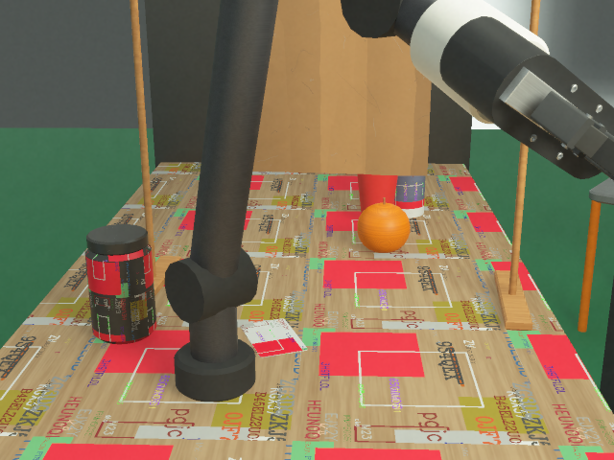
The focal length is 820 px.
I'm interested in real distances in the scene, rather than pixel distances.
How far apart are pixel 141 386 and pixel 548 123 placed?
512 mm

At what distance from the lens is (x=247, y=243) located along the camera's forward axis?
1.218 metres

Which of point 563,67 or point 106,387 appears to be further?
point 106,387

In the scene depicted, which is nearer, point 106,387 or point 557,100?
point 557,100

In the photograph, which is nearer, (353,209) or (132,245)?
(132,245)

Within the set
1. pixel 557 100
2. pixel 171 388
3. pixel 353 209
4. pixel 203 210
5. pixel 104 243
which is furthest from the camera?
pixel 353 209

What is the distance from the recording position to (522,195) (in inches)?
37.79

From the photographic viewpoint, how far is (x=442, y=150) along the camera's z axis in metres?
1.670

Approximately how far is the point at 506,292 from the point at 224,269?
410 mm

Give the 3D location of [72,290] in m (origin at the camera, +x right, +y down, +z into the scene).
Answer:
(-0.300, 0.078, 1.050)

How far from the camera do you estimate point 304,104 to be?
37.52 inches

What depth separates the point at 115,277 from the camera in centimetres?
87.3

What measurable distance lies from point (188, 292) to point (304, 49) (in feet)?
1.096

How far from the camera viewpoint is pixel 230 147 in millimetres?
694

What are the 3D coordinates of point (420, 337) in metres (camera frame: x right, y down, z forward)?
(0.127, 0.120, 0.917)

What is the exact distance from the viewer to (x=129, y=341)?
90.2cm

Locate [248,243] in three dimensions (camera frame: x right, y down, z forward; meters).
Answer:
(-0.086, 0.021, 1.218)

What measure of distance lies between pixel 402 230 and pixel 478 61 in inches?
26.60

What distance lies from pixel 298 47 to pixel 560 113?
0.519m

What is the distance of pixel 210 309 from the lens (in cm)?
75.5

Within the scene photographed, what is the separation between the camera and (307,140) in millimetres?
965

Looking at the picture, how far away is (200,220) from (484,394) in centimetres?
32.2

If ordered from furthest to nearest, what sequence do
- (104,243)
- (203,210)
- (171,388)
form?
(104,243) → (171,388) → (203,210)
